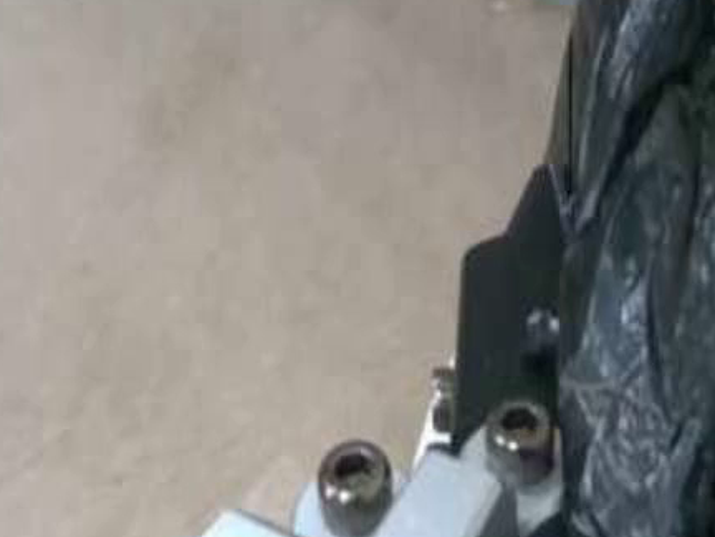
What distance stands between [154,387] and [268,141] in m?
0.163

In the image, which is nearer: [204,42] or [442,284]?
[442,284]

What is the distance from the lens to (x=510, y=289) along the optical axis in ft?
0.466

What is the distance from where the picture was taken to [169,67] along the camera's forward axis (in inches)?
26.83

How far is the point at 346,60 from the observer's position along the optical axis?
64.4 cm

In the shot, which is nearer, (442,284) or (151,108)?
(442,284)

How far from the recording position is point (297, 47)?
0.662m

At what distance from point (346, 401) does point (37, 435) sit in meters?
0.195

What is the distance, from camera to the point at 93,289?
0.588 m

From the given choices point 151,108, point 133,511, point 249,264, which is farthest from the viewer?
point 151,108

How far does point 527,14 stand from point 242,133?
9.11 inches

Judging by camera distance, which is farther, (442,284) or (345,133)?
(345,133)

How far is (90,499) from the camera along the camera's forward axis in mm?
509

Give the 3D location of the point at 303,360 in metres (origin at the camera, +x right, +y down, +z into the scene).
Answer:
(-0.031, 0.043, 0.522)

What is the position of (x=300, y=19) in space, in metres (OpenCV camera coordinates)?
(-0.044, -0.154, 0.679)

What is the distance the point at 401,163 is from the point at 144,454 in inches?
8.74

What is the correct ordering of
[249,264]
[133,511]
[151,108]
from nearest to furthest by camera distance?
[133,511] < [249,264] < [151,108]

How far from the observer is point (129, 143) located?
0.648 metres

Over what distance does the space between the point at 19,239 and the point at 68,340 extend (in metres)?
0.090

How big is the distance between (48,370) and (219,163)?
15.6cm

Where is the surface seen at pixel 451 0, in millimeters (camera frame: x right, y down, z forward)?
(78, -163, 652)

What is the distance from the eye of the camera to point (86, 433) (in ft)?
1.745

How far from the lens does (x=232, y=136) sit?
0.630m
